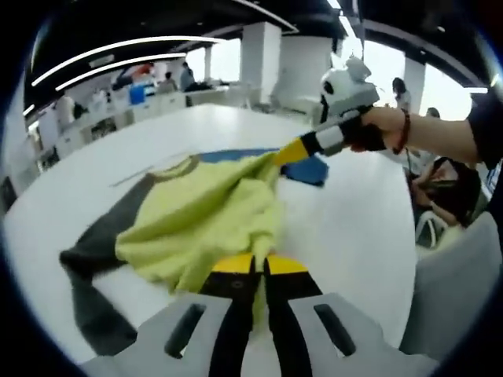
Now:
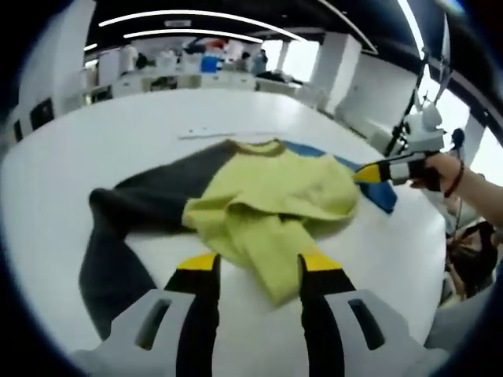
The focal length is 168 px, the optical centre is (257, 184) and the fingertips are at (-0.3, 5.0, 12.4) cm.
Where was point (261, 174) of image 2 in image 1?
[177, 195]
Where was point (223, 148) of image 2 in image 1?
[142, 183]
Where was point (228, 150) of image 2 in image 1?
[146, 184]
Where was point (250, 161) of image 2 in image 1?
[166, 186]
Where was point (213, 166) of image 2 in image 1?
[136, 202]
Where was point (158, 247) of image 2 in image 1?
[113, 283]
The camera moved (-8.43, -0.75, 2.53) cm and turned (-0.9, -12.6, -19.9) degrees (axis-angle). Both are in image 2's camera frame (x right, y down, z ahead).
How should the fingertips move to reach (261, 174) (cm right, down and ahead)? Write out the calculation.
Same point in image 1: (177, 195)
Lens distortion: too large to triangulate
Estimated depth ~ 25.4 cm
Right of the camera = (x - centre x) * depth / focal length = (261 - 257) * 25.4 / 168 = 0.6 cm
Down from the camera = (y - centre y) * depth / focal length = (174 - 184) * 25.4 / 168 = -1.5 cm
Offset = (right, down, depth) - fingertips = (0.6, -1.5, 25.4) - (-0.3, 5.0, 12.4) = (0.9, -6.5, 13.0) cm
Would closing now pinch that exact spot? no
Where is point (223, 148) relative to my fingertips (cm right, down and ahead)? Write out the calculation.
Same point in image 1: (142, 183)
Lens distortion: too large to triangulate
Estimated depth ~ 29.1 cm
Right of the camera ~ -6.2 cm
Down from the camera ~ -6.6 cm
Offset = (right, down, depth) - fingertips = (-6.2, -6.6, 29.1) - (-0.3, 5.0, 12.4) = (-5.9, -11.6, 16.7) cm
Would closing now pinch that exact spot? no
